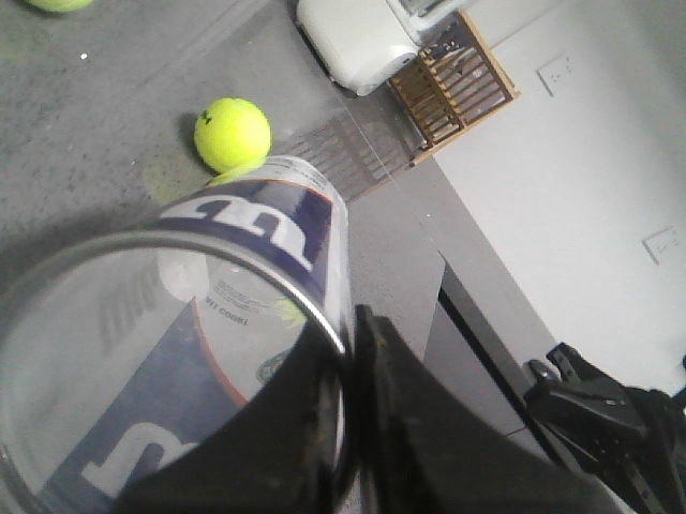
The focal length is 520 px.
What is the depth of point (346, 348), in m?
0.103
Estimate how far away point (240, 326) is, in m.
0.170
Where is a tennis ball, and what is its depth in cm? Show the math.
Location: (232, 129)
Edge pixels: (198, 152), (266, 119)
Apparent size = √((266 − 198)² + (152 − 119)²) = 76 px
True size ≈ 6.4 cm
Depth = focal length × true size ÷ apparent size = 520 × 6.4 ÷ 76 = 43.8 cm
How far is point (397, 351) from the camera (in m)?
0.099
